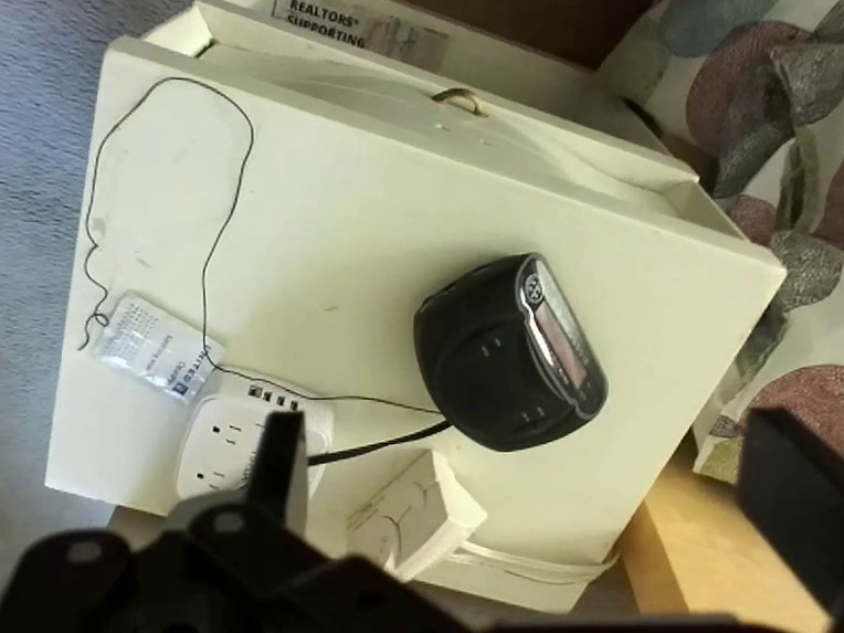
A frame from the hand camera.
Question: Interpolating halfway from the small packet @ (147, 345) toward the black clock radio, is the new point to the right or left of where you started?
A) left B) right
Answer: B

Question: Someone meant to say 'the left one' of the small packet @ (147, 345) and the black clock radio, as the camera sees them, but said 'the right one' by mistake. Which did they intend, the black clock radio or the small packet @ (147, 345)?
A) the black clock radio B) the small packet
Answer: B

Question: Which vertical rule-of-thirds line is the white power strip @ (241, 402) nearer to: right or left?
A) left B) right
Answer: A

